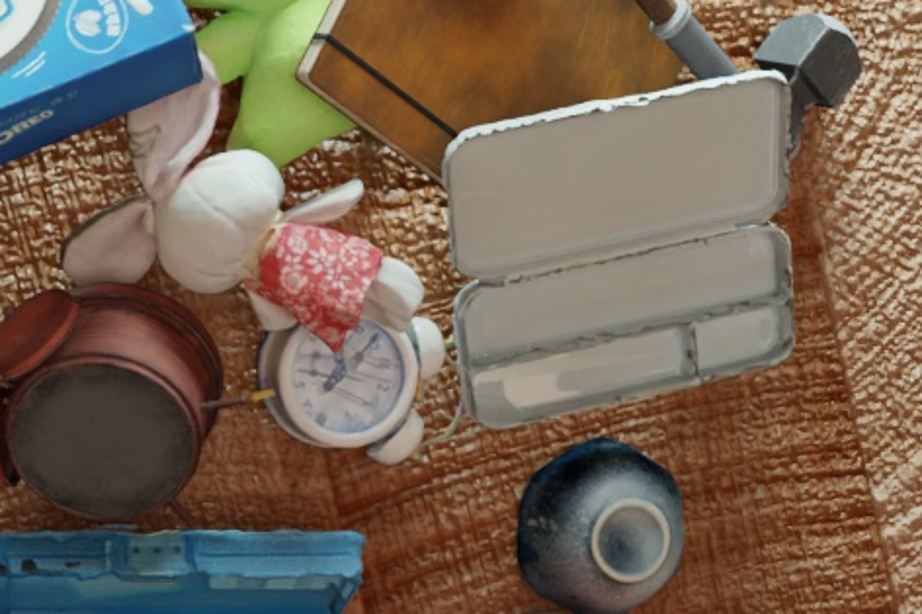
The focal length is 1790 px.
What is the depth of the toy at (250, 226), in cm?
96.2
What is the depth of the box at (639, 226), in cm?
102.0
